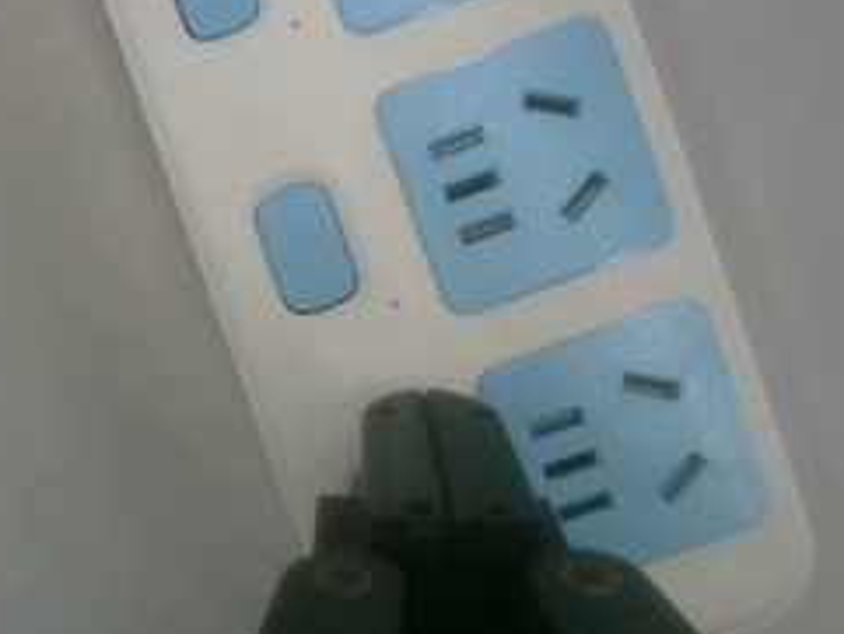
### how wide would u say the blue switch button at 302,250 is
About 1.2 centimetres.

